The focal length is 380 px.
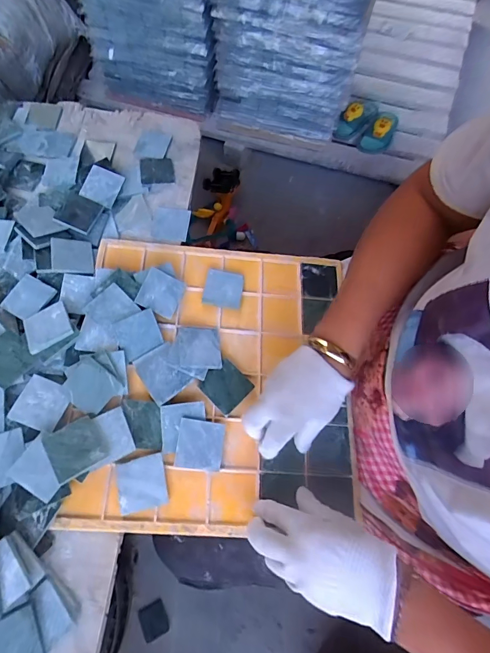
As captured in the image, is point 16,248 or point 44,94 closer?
point 16,248

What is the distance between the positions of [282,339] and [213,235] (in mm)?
675

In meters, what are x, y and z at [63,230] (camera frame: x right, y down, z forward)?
(-0.241, -0.129, 0.475)

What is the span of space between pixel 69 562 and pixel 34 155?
53.2 cm

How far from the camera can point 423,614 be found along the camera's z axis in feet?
1.069

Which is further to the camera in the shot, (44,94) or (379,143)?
(379,143)

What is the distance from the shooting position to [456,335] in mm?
287

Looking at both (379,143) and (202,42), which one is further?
(379,143)

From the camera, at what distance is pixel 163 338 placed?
454 mm

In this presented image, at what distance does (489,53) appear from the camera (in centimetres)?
126.6

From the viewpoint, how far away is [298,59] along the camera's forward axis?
0.925 m

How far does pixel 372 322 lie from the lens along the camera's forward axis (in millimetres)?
381

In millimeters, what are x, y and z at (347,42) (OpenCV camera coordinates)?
(235, -654, 817)

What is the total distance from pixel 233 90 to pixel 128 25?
0.328 metres

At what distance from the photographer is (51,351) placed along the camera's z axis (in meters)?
0.407

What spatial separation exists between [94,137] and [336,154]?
81.5 centimetres

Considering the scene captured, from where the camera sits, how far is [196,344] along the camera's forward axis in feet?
1.452

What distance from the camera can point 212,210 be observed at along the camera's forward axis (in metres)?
1.085

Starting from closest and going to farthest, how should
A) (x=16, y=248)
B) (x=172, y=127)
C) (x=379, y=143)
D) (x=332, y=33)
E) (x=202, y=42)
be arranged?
(x=16, y=248) < (x=172, y=127) < (x=332, y=33) < (x=202, y=42) < (x=379, y=143)

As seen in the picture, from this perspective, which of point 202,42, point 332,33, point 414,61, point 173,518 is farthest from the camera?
point 414,61

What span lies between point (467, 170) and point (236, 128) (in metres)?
0.999

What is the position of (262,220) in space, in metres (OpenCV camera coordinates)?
(0.050, -0.328, 1.122)

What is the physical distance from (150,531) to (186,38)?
3.763 feet
